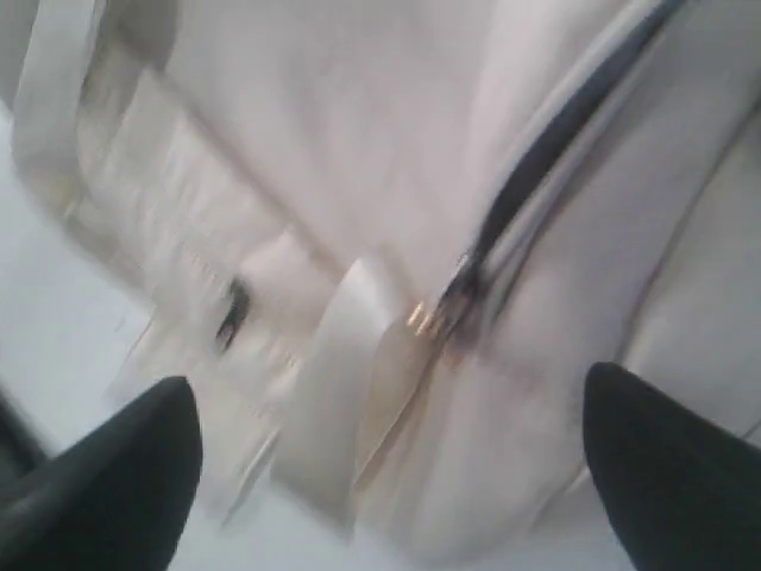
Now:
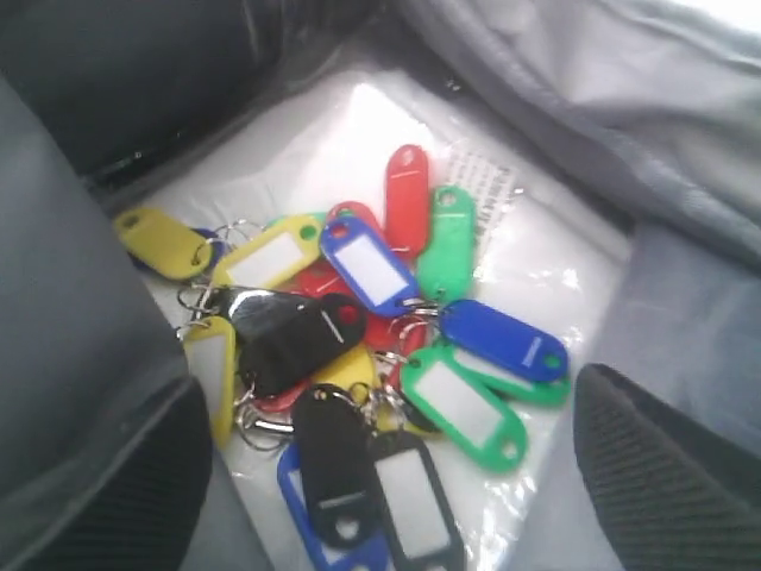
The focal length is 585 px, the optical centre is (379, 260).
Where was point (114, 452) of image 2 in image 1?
on the gripper
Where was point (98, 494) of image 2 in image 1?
on the gripper
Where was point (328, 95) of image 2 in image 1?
out of view
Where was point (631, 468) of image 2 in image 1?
on the gripper
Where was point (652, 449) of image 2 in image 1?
on the gripper
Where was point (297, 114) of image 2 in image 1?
out of view
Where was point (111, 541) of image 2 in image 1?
on the gripper
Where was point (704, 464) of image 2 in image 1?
on the gripper
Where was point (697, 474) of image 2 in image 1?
on the gripper
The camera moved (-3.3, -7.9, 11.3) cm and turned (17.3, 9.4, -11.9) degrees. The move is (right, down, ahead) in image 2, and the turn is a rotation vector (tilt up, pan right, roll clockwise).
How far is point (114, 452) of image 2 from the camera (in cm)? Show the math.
In image 1: it moves with the camera, so can't triangulate
Estimated depth ≈ 8.8 cm
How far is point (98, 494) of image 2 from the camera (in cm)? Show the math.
In image 1: it moves with the camera, so can't triangulate
Estimated depth ≈ 7.8 cm
